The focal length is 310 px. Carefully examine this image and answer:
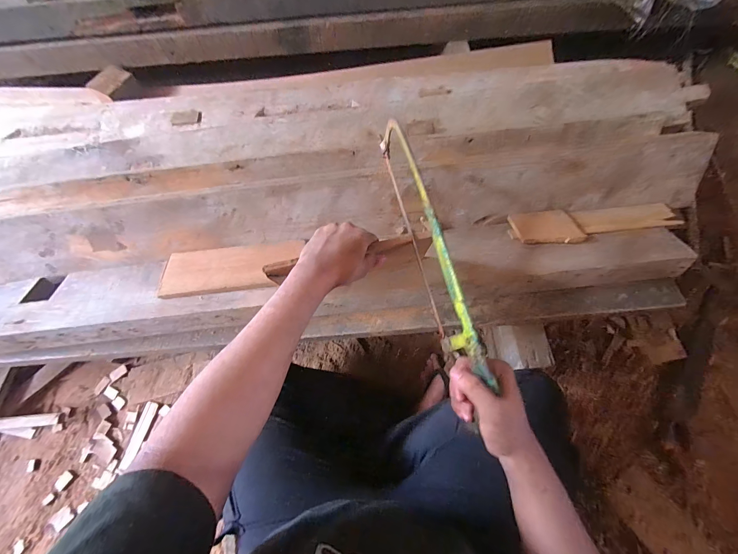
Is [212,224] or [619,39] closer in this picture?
[212,224]

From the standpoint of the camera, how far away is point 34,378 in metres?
0.82

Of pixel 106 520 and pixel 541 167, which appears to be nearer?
pixel 106 520

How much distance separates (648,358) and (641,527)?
0.37 m

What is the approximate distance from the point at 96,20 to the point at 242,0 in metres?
0.38

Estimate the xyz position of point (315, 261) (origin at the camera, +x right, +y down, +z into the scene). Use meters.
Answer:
(-0.068, -0.019, 0.393)

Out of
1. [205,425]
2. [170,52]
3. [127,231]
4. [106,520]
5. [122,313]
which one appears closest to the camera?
[106,520]

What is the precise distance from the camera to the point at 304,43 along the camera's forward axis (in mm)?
892

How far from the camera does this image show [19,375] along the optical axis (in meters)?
0.81

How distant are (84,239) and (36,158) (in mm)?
285

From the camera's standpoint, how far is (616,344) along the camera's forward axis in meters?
0.79

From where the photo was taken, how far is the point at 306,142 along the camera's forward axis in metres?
0.68

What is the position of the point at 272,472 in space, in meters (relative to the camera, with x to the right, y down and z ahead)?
(-0.171, 0.345, 0.550)

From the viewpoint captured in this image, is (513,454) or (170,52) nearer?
(513,454)

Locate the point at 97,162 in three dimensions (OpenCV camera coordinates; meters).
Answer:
(-0.578, -0.243, 0.661)

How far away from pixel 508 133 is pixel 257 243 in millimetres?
530

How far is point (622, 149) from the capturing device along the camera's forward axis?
23.30 inches

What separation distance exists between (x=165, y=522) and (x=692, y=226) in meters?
1.33

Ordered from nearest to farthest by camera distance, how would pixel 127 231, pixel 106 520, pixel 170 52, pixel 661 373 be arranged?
1. pixel 106 520
2. pixel 127 231
3. pixel 661 373
4. pixel 170 52

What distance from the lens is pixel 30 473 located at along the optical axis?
77.2 cm

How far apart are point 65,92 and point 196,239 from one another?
2.858ft

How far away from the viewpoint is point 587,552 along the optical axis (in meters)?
0.30

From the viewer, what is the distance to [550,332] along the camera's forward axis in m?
0.79
